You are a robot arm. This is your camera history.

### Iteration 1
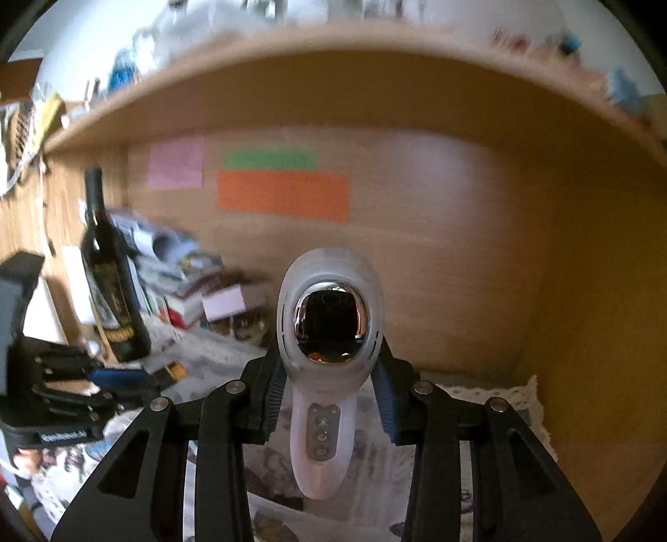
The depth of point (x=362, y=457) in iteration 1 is 22 cm.

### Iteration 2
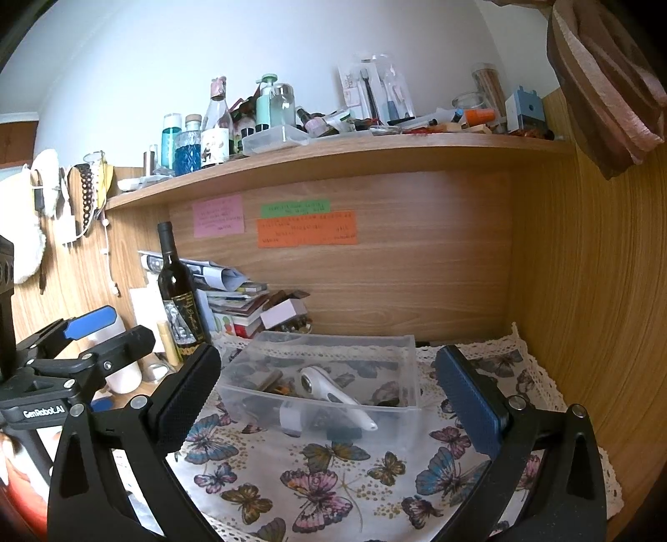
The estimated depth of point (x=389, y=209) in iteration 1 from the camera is 31 cm.

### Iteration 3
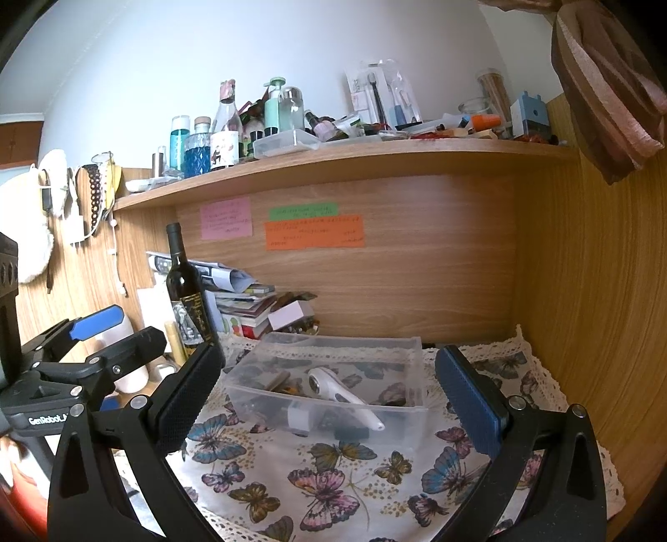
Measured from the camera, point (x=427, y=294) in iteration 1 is 34 cm away.
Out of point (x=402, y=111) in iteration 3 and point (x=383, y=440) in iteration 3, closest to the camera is point (x=383, y=440) in iteration 3.
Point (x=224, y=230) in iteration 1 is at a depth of 38 cm.
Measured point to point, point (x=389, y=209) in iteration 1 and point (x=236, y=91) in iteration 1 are 28 cm apart.
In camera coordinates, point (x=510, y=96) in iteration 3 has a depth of 29 cm.
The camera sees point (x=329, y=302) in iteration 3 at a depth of 53 cm.
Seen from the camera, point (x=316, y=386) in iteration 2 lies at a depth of 34 cm.
